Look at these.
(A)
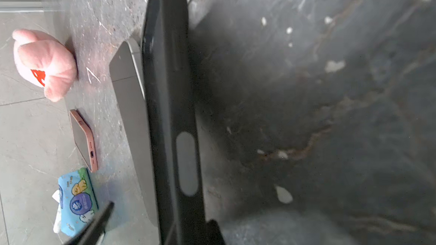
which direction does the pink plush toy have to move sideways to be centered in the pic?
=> right
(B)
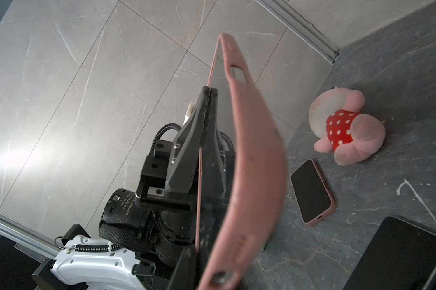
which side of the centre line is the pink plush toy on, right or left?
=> right
